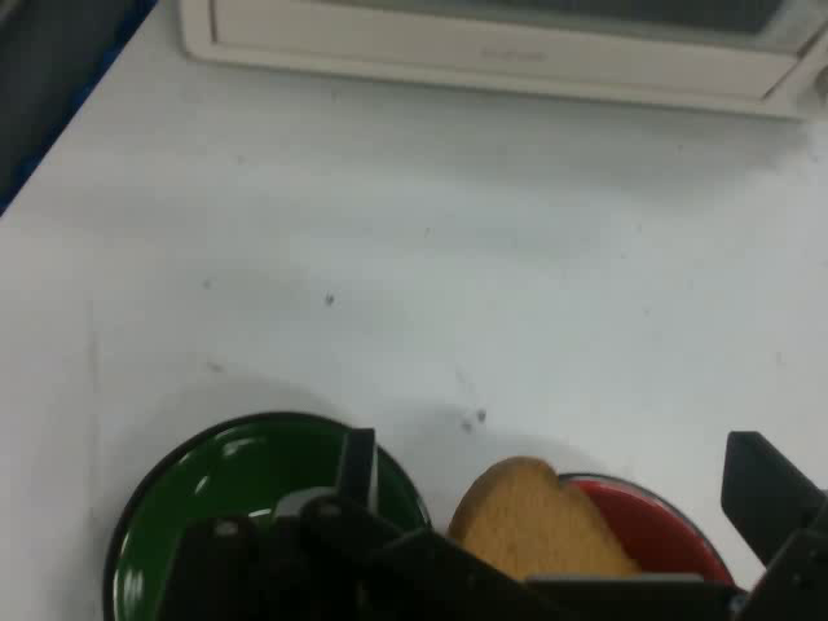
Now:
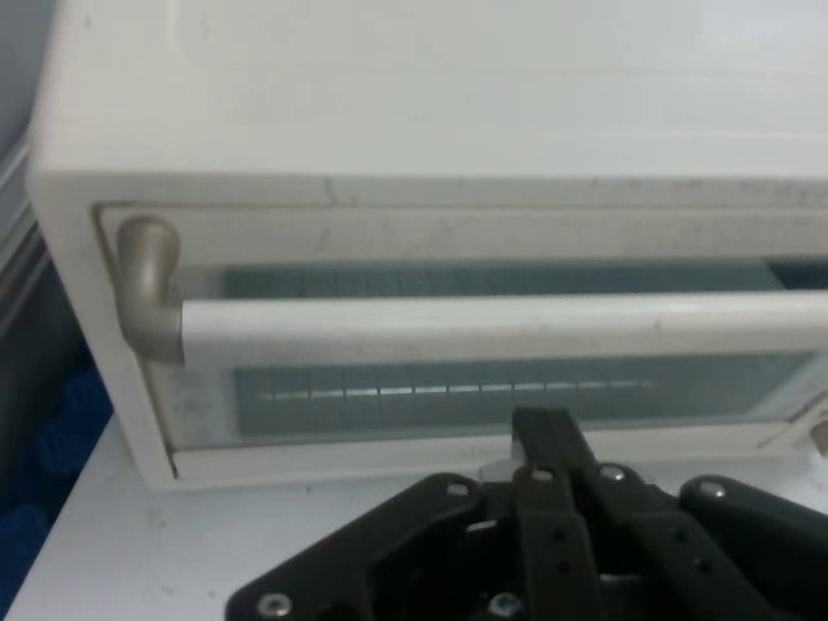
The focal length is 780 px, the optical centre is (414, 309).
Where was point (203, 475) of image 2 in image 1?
[239, 40]
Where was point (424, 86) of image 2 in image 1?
out of view
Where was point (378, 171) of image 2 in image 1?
out of view
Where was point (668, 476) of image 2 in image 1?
[674, 124]
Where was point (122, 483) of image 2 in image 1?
[162, 64]
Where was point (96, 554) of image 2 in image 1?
[137, 115]
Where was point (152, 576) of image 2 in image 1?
[188, 137]
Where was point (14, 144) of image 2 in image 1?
out of view
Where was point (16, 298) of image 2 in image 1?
out of view
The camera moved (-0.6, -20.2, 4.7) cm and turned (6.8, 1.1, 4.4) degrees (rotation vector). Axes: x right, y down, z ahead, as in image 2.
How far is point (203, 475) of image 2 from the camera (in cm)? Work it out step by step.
Same point in image 1: (239, 40)
Lens distortion: small
Corrected for the turn = (239, 40) rotated by (-6.8, -1.1, -4.4) degrees = (213, 153)
Disparity in y = 153 - 475 = -322 px
Pixels from centre = 153 - 309 = -156 px
Depth = (focal length × move down - pixels from centre × move ahead) / disparity = (780 × (-20.2) - (-156) × 4.7) / (-322) = (-15756 - (-733.2)) / (-322) = -15022.8 / (-322) = 46.7 cm
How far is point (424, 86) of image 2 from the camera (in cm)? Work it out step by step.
Same point in image 1: out of view, so can't triangulate
Estimated depth ≈ 30.5 cm
